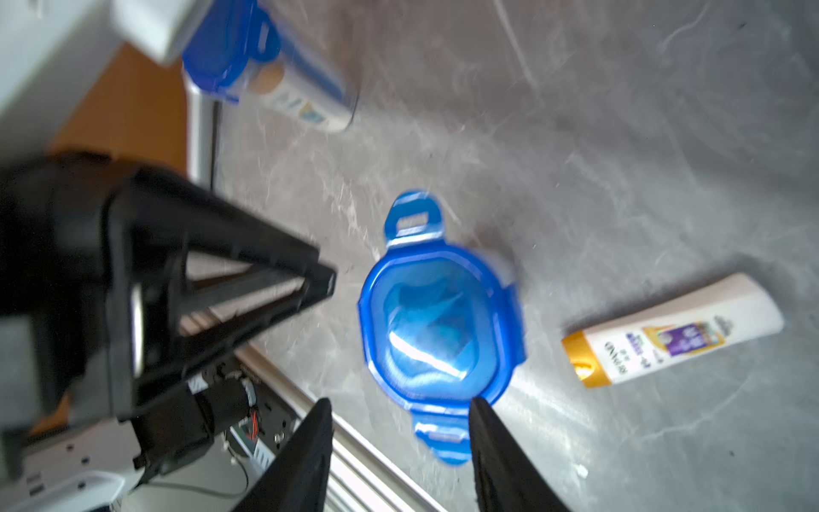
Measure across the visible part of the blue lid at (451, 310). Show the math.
Actual span ≈ 8.3 cm
Edges: (376, 380), (493, 273)
Span in the image = √((493 − 376)² + (380 − 273)²) = 159 px
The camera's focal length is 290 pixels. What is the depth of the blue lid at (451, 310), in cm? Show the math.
Distance from the camera = focal length × actual span / span in the image = 290 × 8.3 / 159 = 15.1 cm
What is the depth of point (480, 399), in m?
0.090
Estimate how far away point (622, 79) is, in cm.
22.3
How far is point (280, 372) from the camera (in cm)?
40.9
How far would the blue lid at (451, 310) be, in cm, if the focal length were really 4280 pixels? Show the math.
Distance from the camera = focal length × actual span / span in the image = 4280 × 8.3 / 159 = 223.4 cm
